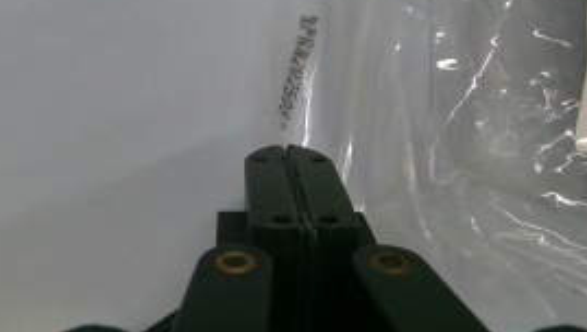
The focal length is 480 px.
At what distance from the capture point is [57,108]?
117mm

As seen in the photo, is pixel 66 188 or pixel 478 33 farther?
pixel 478 33

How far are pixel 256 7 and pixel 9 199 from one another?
0.277ft

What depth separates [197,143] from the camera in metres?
0.119

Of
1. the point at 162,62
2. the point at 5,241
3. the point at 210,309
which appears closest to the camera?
the point at 210,309

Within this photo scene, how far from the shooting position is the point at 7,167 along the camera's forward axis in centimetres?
11.0

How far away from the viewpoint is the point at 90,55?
4.87 inches

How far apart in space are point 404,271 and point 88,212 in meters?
0.075

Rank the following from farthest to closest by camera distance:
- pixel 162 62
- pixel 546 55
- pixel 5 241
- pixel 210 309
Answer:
pixel 546 55 → pixel 162 62 → pixel 5 241 → pixel 210 309

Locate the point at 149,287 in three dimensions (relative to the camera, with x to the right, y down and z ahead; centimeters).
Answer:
(-3.2, 2.7, 10.3)

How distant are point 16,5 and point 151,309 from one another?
95mm

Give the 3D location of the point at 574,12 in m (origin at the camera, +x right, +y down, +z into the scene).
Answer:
(0.085, -0.047, 0.154)

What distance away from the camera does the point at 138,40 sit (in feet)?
0.418

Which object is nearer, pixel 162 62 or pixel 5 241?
pixel 5 241

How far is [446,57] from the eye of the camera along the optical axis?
15.0 cm

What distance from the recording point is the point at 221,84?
0.127 meters

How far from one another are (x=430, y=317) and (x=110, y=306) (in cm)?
7.1

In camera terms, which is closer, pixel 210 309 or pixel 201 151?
pixel 210 309

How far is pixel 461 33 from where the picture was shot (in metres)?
0.150

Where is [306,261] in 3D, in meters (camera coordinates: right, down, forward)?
(0.002, 0.016, 0.081)

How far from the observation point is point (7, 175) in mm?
109

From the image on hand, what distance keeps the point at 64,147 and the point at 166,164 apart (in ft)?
0.087

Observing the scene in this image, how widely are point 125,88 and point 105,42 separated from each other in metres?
0.016
